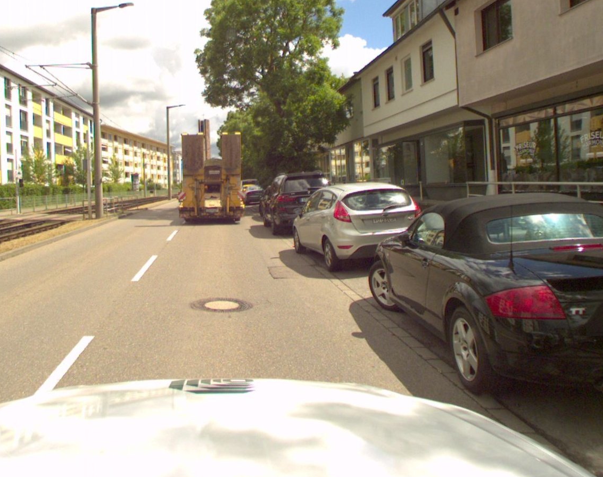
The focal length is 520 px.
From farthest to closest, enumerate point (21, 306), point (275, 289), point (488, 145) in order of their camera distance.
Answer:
point (488, 145)
point (275, 289)
point (21, 306)

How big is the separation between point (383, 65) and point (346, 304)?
18516 mm

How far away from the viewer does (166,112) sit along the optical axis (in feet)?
166

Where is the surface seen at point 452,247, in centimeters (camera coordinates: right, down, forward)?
(121, 6, 470)

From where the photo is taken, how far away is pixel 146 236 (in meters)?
15.1

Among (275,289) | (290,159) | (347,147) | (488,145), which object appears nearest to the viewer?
(275,289)

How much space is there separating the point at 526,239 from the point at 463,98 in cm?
1289

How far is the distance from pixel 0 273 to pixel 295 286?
5215 millimetres

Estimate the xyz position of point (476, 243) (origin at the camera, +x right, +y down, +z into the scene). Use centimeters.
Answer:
(132, 2, 444)

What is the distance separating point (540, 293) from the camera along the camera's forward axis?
373cm

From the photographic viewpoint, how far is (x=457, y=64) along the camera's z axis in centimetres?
1645

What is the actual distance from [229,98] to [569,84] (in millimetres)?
20600

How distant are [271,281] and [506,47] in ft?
31.7

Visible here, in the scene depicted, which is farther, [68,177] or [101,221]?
[68,177]

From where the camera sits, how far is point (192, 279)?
325 inches

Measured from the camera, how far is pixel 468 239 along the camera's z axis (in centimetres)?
460

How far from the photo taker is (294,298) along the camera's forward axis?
7.10 m

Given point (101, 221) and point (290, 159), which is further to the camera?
point (290, 159)

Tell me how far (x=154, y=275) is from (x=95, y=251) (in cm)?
393

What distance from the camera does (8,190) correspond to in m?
40.2

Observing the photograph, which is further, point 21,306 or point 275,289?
point 275,289

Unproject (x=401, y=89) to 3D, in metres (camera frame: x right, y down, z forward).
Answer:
(3.79, -5.94, 21.34)

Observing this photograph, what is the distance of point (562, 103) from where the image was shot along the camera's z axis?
43.0 feet
